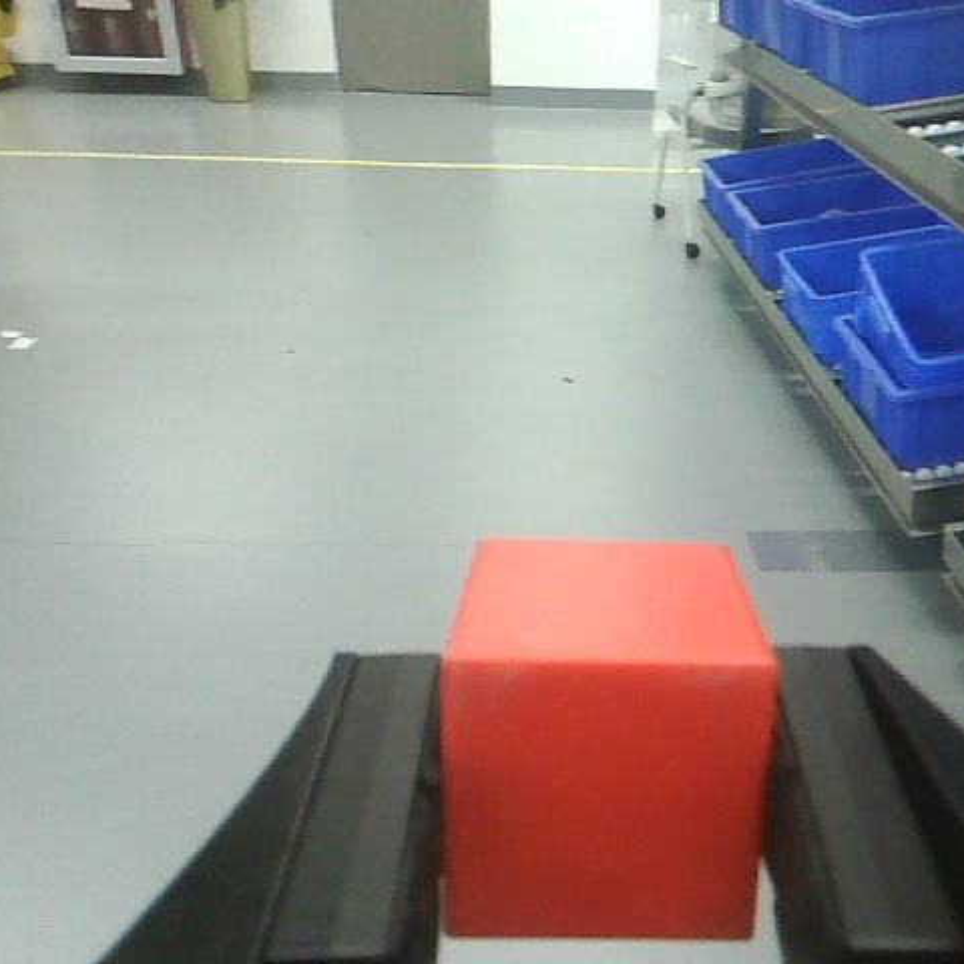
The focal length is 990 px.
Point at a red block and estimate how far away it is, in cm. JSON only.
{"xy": [611, 673], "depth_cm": 9.9}
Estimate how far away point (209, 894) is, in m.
0.077
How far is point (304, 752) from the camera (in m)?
0.096
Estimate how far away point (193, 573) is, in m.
1.715
